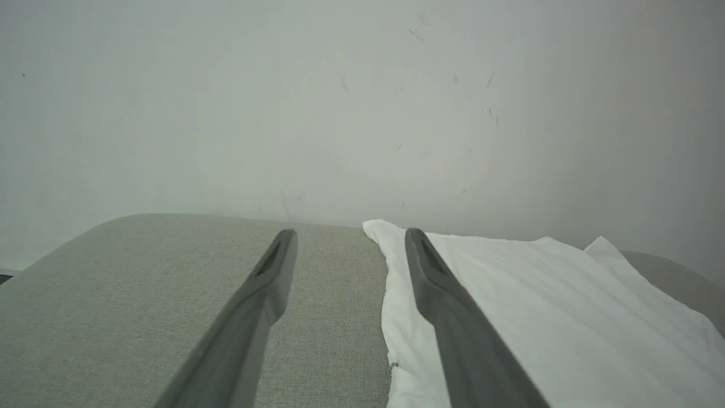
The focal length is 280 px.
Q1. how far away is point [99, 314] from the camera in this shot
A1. 0.257 m

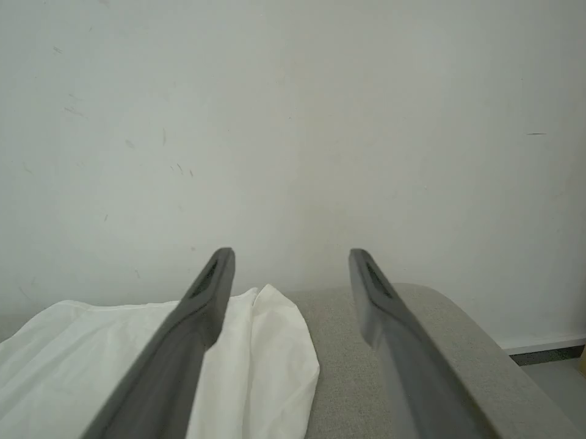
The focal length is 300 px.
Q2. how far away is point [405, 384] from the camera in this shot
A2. 0.064 m

